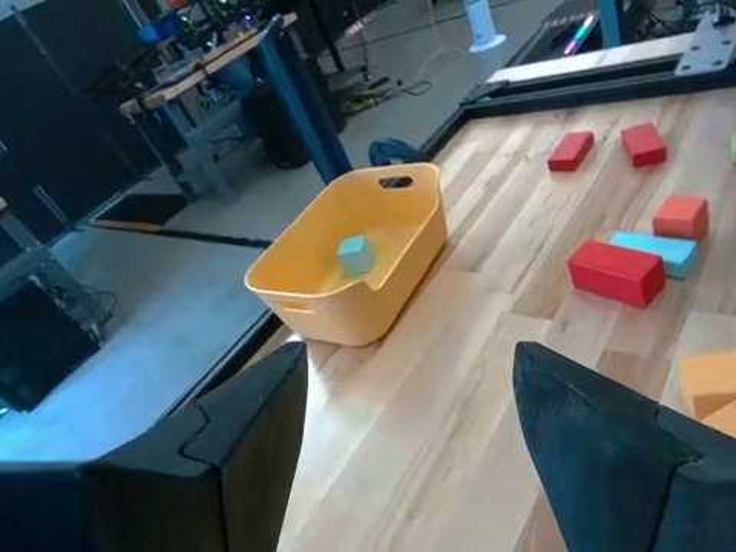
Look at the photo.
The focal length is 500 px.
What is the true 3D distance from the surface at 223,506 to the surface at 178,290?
112.7 inches
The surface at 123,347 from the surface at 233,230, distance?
38.0 inches
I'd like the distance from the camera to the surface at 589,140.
21.9 inches
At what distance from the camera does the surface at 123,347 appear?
97.3 inches
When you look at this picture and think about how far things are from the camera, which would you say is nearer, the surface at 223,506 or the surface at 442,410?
The surface at 223,506
